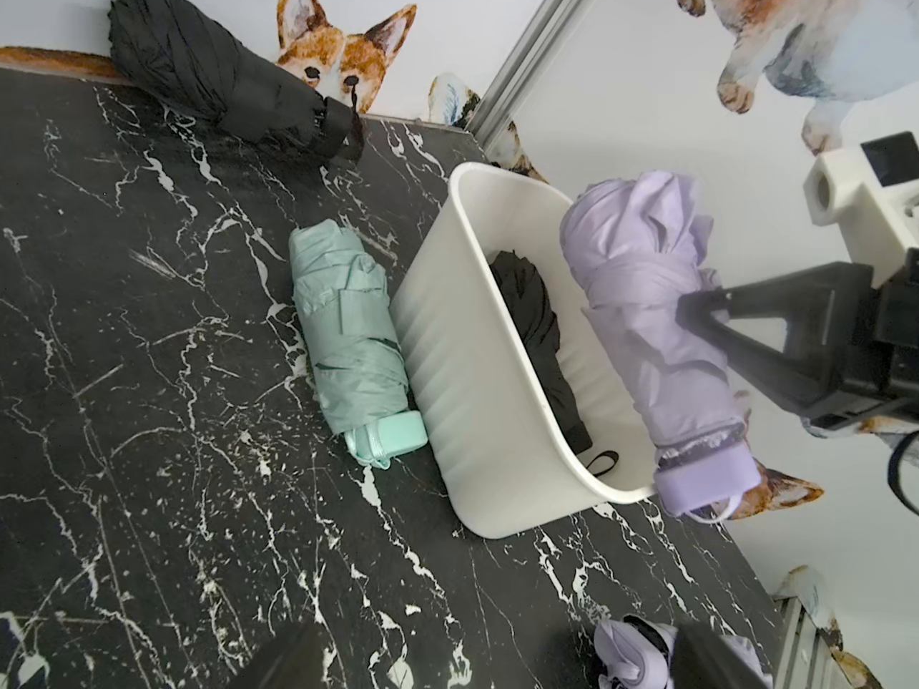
How far must the arm move sideways so the gripper is aligned with the black umbrella near (174, 50) in cm? Format: JSON Positive means right. -> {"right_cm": -21.9}
To center the gripper's aim on the black umbrella near (174, 50), which vertical direction in the camera picture? Format: JSON -> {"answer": "up"}
The black umbrella near (174, 50): how far in front of the fingers, along the direction the hand points in cm? Format: JSON -> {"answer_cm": 31.9}
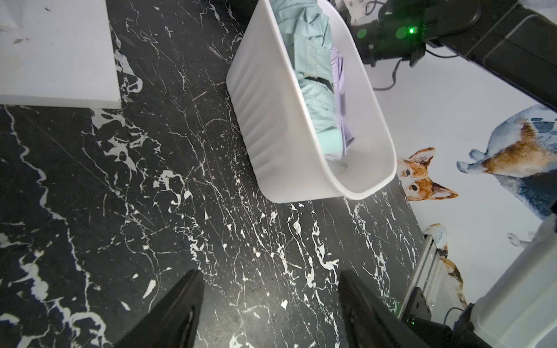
How far must the arm move sideways so the gripper is aligned with the white oblong plastic storage box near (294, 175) in cm? Format: JSON Positive means right. -> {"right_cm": 2.4}
The white oblong plastic storage box: how far in front of the fingers, along the direction the hand points in cm? Format: JSON -> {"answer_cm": 12.3}
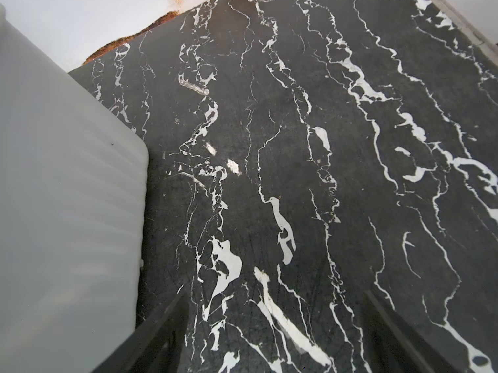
How far must the arm move sideways so the gripper is aligned with the white oblong plastic storage box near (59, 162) in cm? Format: JSON Positive means right. -> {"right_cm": -13.8}
The white oblong plastic storage box: how far in front of the fingers, along the direction the hand points in cm? Format: JSON -> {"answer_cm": 6.7}
